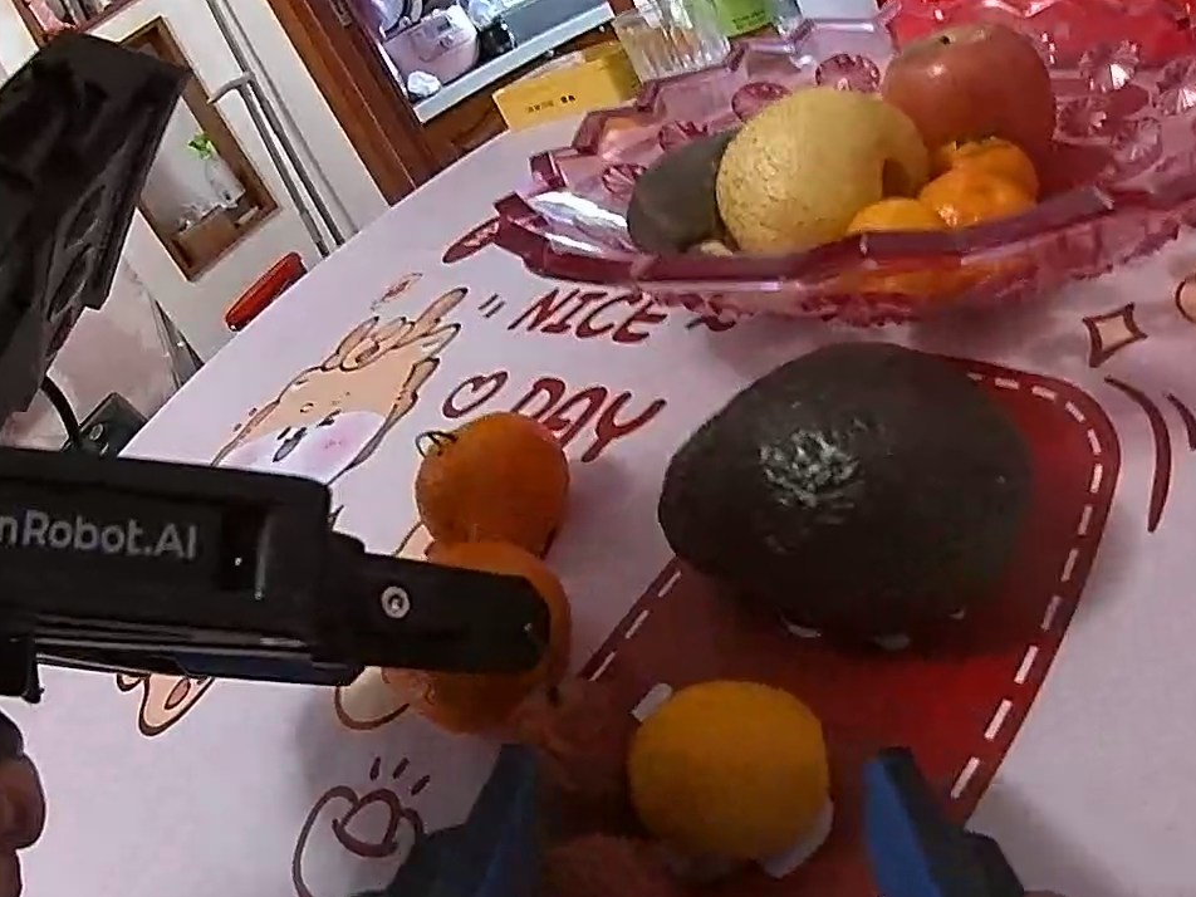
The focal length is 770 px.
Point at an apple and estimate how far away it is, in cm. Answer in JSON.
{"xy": [974, 83], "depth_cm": 22.0}
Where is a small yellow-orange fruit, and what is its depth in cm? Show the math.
Position in the image: (729, 768)
Opposite edges: (628, 764), (828, 775)
Apparent size = sqrt((828 - 628)**2 + (775 - 764)**2) = 200 px
True size ~ 3.4 cm
Depth = focal length * true size / apparent size = 770 * 3.4 / 200 = 13.1 cm
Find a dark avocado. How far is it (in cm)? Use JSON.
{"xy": [848, 491], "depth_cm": 12.3}
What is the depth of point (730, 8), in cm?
53.4
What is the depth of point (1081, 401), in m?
0.179
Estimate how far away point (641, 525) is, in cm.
20.8
